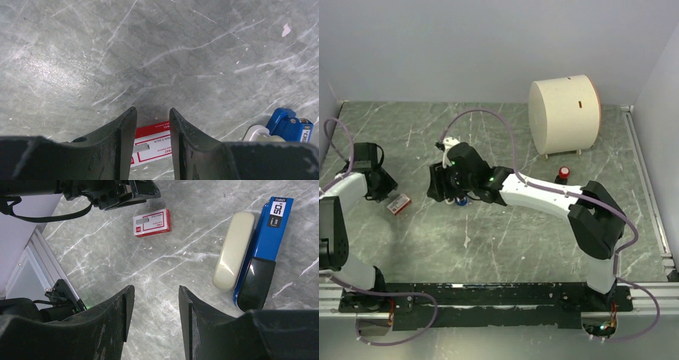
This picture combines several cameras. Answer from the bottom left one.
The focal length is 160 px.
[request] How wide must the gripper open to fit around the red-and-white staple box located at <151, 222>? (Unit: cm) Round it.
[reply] About 4 cm across.
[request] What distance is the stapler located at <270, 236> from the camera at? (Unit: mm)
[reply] Roughly 185 mm from the viewpoint.
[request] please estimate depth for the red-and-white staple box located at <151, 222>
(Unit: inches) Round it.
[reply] Close to 11 in.
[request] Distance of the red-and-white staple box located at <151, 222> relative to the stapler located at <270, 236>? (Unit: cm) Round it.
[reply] It comes to 18 cm.
